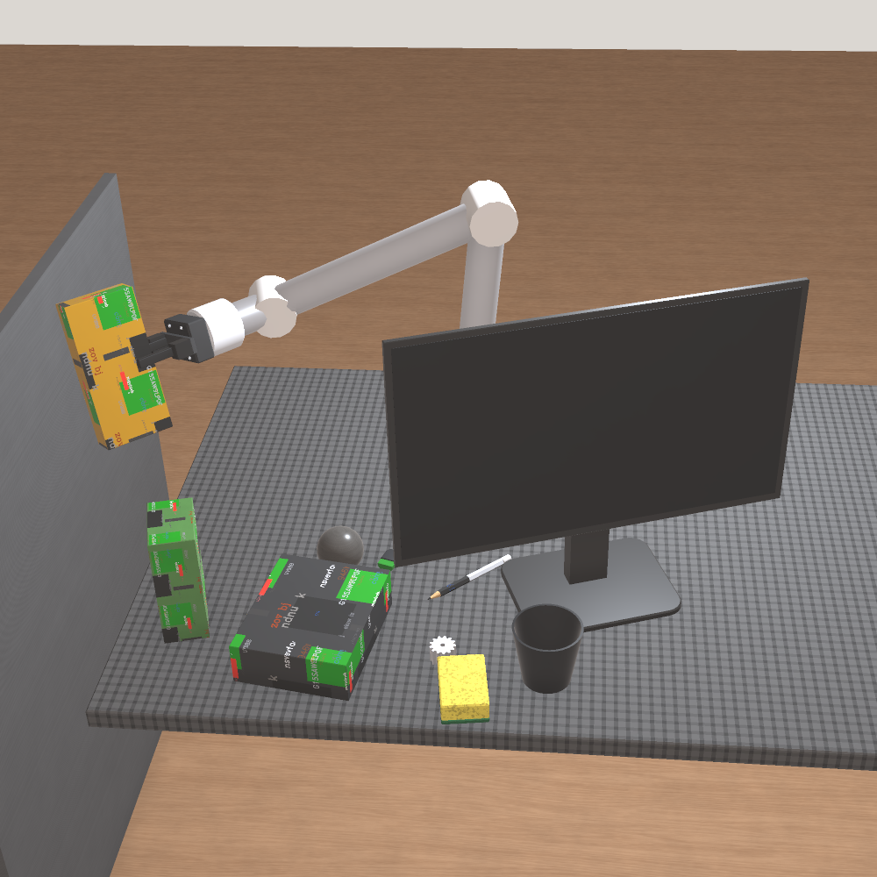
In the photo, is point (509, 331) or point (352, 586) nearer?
point (509, 331)

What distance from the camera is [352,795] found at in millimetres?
2548

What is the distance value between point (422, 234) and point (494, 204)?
0.116 metres

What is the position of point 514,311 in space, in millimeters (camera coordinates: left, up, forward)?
(-219, 365, 4050)

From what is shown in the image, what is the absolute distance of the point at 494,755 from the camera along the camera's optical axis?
8.600ft

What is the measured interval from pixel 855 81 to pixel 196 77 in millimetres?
2657

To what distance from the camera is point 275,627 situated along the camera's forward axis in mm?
1815

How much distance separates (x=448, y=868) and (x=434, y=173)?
299.6 centimetres

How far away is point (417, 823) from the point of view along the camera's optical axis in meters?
2.490

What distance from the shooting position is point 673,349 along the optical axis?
1.766m

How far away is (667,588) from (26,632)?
909 millimetres

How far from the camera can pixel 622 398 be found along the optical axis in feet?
5.864

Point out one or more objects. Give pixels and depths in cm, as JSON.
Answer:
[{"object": "plug", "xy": [387, 560], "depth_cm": 200.3}]

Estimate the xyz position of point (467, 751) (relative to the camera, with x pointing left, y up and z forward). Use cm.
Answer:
(-5.3, -58.6, 263.2)

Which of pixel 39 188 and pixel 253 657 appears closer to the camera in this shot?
pixel 253 657

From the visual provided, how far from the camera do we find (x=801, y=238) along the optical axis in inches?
173.11

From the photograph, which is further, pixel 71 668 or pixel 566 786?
pixel 566 786

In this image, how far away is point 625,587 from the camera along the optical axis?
1.944 metres
